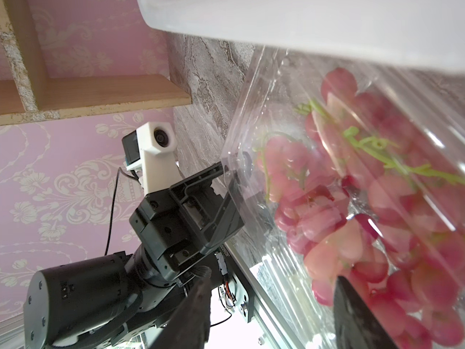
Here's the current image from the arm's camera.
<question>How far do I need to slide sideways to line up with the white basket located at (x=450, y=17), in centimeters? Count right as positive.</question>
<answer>+2.3</answer>
